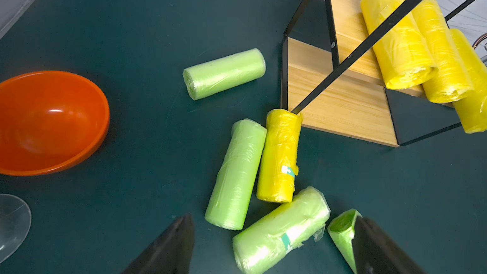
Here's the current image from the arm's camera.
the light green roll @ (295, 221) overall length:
14.0 cm
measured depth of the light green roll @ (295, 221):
28.9 cm
